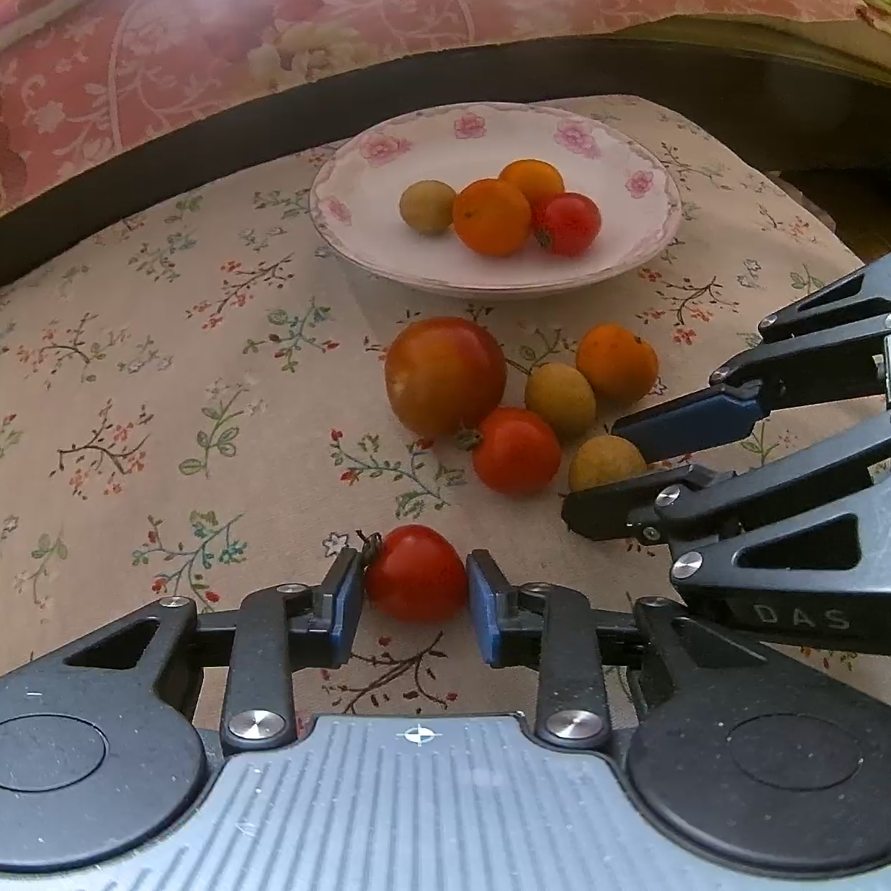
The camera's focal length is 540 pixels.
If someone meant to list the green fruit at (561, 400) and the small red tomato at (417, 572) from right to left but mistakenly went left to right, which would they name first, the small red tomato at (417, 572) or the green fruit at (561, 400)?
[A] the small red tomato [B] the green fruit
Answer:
A
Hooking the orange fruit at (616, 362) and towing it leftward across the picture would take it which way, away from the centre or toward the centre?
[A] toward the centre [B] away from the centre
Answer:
A
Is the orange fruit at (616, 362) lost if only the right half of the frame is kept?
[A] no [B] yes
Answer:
A
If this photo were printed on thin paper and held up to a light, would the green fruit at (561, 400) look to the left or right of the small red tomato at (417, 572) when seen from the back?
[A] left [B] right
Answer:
A
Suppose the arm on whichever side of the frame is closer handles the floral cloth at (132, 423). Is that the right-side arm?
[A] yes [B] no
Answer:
B
